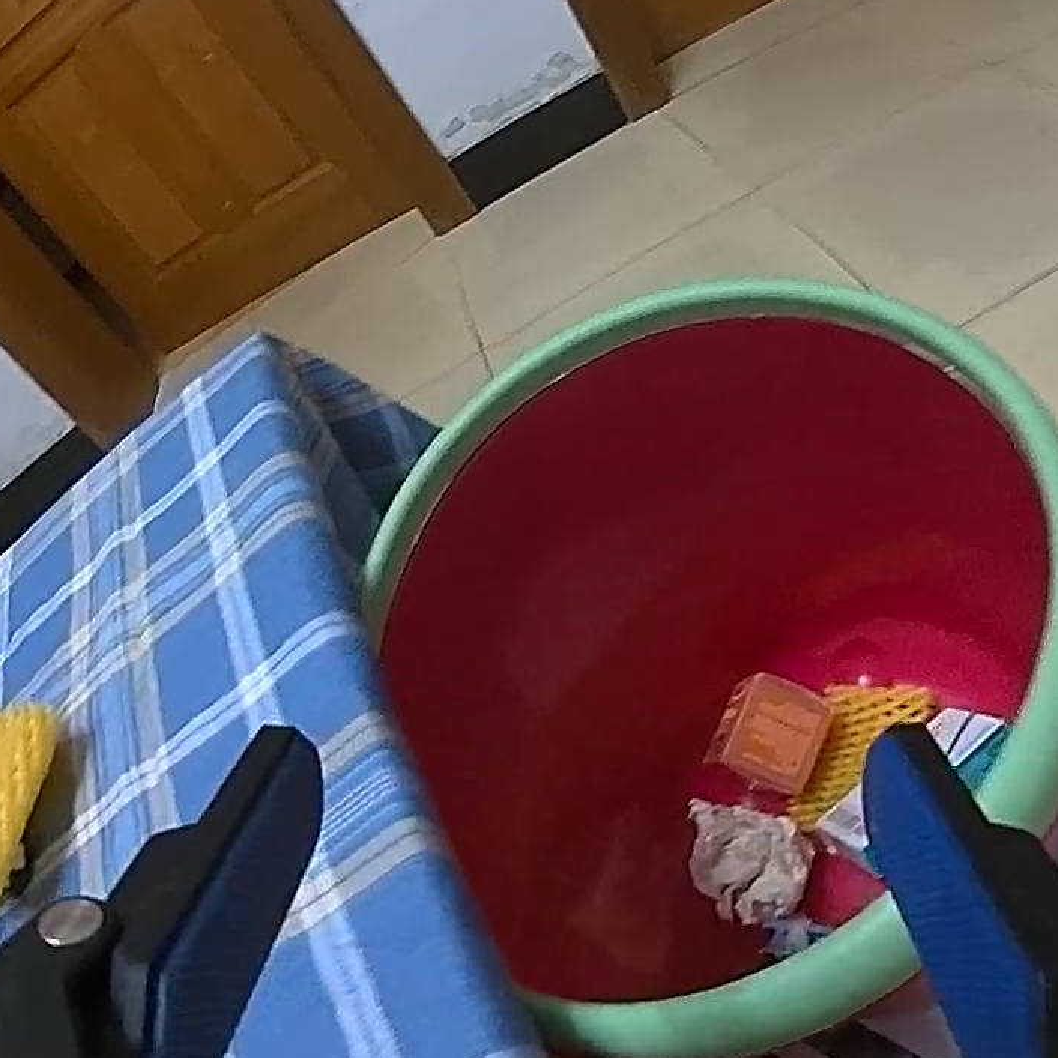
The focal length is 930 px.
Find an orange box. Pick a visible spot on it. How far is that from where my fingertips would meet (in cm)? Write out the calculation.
Where the fingertips would meet: pixel (595, 754), depth ≈ 12.9 cm
Orange box: pixel (773, 726), depth ≈ 43.0 cm
Ahead = object depth − fingertip depth = 43.0 − 12.9 = 30.1 cm
Right of the fingertips ≈ 8.8 cm
Down from the fingertips ≈ 7.3 cm
Total distance = √(ahead² + right² + down²) = √(30.1² + 8.8² + 7.3²) = 32.2 cm
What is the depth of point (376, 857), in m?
0.208
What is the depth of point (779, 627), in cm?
45.4
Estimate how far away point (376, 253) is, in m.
1.896
